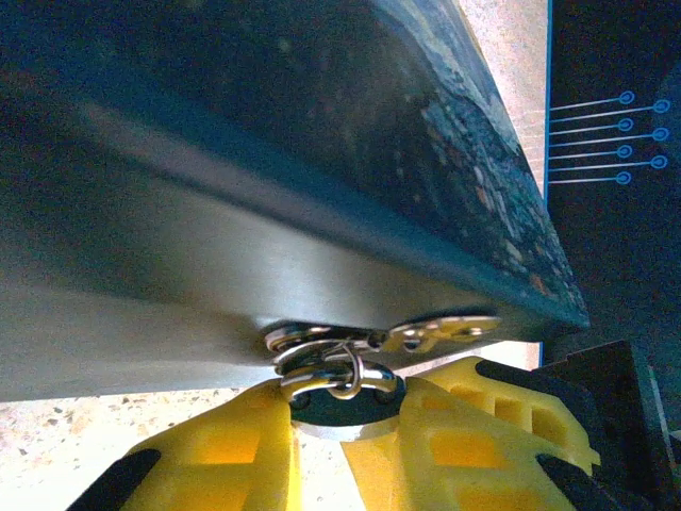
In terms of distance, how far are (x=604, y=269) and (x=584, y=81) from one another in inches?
10.92

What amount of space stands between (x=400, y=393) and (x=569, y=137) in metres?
0.66

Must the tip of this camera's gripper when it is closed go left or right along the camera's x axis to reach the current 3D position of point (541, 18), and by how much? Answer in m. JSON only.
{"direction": "right", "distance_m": 0.262}

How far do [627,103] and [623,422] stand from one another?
0.60 m

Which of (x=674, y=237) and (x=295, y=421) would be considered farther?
(x=674, y=237)

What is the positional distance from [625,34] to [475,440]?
0.71 meters

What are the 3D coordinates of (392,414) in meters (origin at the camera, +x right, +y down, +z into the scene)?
(0.010, 0.031, 0.079)

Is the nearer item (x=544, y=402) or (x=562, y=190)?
(x=544, y=402)

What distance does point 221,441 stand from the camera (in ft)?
0.23

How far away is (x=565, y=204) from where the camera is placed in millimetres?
622

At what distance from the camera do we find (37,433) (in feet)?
0.37

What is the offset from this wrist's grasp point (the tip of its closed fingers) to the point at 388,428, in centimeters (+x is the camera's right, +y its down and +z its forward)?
(0.8, -0.1, -1.3)

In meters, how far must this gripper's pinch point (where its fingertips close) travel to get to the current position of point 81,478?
0.09

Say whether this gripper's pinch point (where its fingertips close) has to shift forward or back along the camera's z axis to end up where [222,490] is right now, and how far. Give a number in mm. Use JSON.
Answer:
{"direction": "back", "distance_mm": 35}

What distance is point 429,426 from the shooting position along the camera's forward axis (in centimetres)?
7.1

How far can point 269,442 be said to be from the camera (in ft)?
0.22

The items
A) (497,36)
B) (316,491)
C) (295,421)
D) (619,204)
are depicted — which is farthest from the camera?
(619,204)

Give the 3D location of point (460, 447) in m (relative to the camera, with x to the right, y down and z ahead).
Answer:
(0.021, 0.033, 0.071)

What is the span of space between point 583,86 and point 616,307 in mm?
324

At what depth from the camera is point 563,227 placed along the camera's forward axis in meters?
0.62

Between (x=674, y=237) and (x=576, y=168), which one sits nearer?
(x=674, y=237)

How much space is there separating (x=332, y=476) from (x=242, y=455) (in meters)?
0.17

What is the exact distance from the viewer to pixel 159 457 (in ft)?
0.20

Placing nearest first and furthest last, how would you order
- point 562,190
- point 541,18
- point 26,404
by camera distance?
point 26,404
point 541,18
point 562,190

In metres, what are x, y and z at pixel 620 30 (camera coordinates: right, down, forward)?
(0.393, -0.315, 0.575)

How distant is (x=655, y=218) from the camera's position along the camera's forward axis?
0.56m

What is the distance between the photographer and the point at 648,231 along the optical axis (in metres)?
0.56
